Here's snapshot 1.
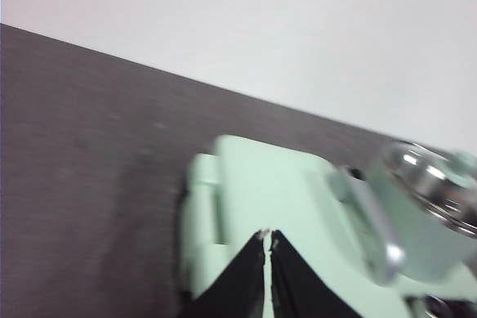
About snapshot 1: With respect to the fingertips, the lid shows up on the right side of the frame.
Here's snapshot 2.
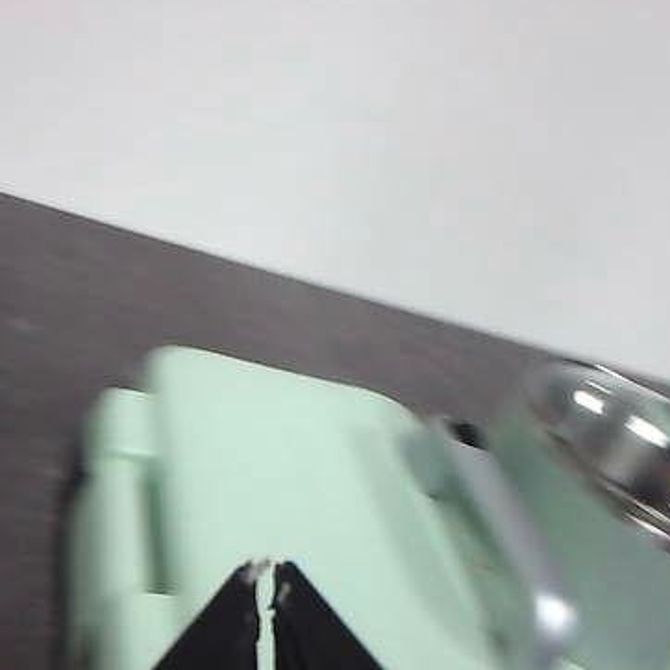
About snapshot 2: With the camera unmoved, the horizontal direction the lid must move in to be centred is left.
